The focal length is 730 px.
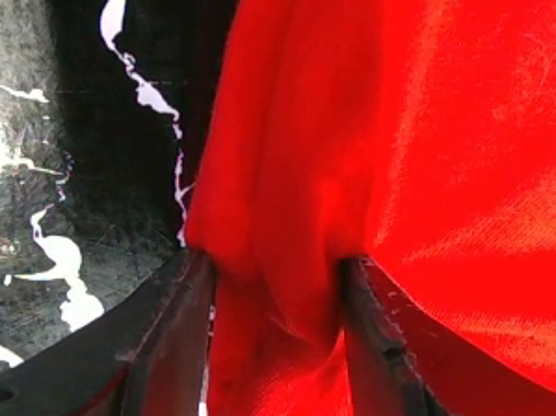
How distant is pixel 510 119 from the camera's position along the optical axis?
13.8cm

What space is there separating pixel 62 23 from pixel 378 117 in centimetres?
5.6

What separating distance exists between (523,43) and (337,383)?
0.255 feet

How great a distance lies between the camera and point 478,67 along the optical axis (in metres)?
0.133

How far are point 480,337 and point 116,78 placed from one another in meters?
0.096

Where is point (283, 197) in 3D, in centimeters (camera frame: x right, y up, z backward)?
(0.1, 0.2, -12.8)

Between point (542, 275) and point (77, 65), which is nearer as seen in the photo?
point (77, 65)

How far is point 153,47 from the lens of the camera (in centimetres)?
12.6

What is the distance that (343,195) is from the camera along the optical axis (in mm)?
130

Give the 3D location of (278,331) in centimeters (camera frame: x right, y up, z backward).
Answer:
(0.0, -2.4, -14.5)

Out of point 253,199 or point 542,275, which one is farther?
point 542,275

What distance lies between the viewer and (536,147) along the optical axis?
0.141 meters

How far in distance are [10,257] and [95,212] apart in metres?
0.019

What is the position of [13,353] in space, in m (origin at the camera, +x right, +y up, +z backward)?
(-0.056, -0.031, -0.156)

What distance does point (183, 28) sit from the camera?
0.125 metres

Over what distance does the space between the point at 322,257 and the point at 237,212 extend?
1.8 cm

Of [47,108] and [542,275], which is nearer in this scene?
[47,108]

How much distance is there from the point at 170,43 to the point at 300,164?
0.031m

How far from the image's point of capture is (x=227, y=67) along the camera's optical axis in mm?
125

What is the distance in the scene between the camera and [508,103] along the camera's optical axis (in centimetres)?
13.7

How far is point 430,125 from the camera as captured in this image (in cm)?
13.6
